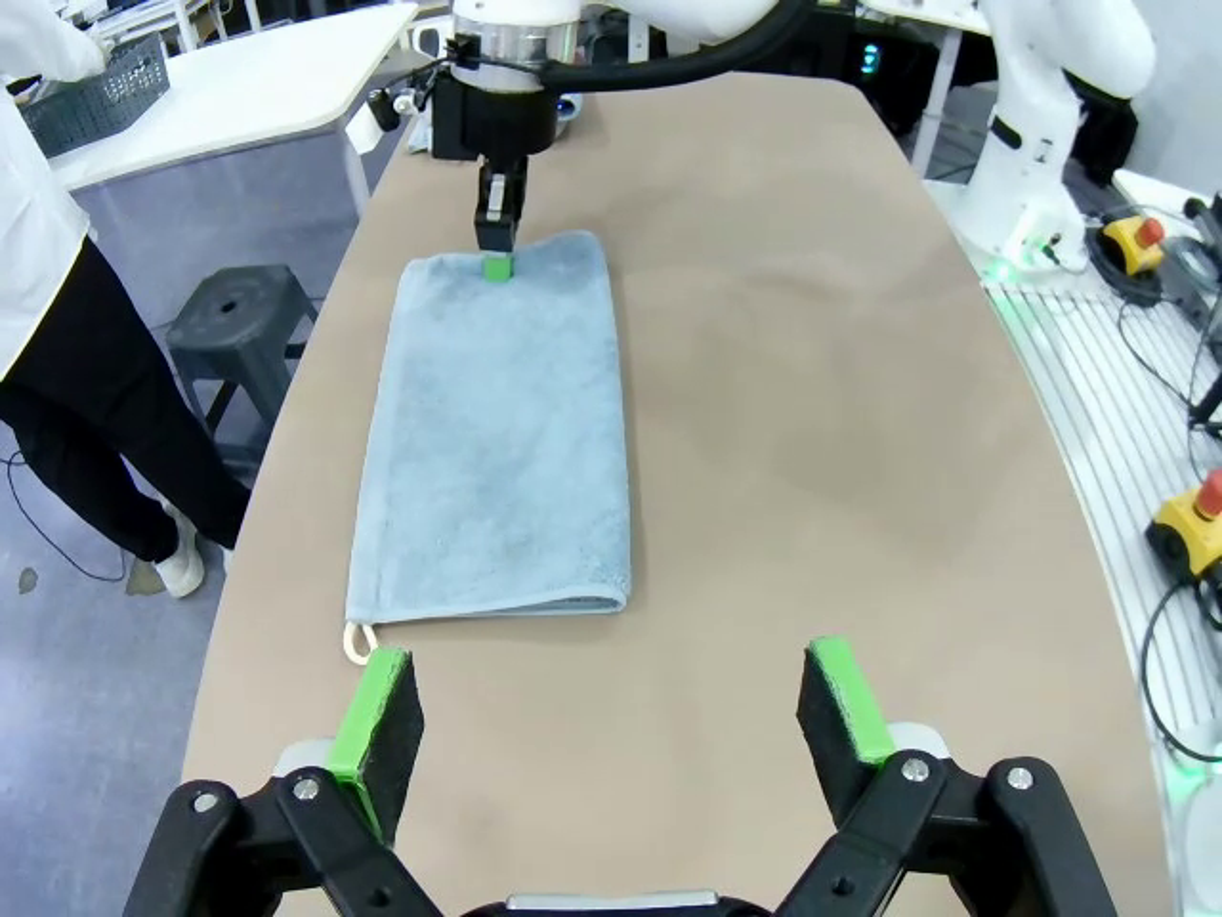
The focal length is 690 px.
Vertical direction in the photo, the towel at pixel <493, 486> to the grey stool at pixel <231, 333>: up.
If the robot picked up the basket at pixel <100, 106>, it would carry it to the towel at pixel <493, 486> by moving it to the right in the frame.
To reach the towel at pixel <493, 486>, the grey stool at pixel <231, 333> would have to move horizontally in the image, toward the right.
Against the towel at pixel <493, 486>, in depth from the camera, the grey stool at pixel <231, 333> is farther.
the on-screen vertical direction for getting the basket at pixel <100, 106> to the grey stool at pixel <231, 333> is down
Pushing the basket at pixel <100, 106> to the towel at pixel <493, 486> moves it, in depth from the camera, closer
